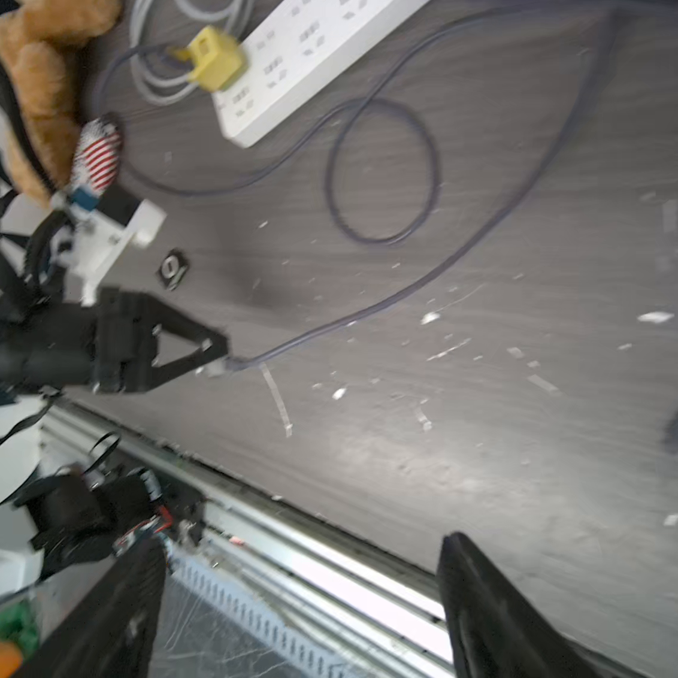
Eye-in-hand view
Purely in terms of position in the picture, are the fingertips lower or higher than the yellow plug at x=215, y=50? lower
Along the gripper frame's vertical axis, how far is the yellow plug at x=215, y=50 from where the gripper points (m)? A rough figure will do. 0.13 m up
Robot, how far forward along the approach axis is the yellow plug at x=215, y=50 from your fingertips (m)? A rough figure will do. 0.34 m
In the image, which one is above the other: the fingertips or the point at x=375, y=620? the fingertips
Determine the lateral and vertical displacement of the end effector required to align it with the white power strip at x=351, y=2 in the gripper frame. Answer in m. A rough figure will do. 0.03 m right and 0.16 m up
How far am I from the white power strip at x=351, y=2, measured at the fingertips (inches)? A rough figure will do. 14 in
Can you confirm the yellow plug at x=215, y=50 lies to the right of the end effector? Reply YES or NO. NO
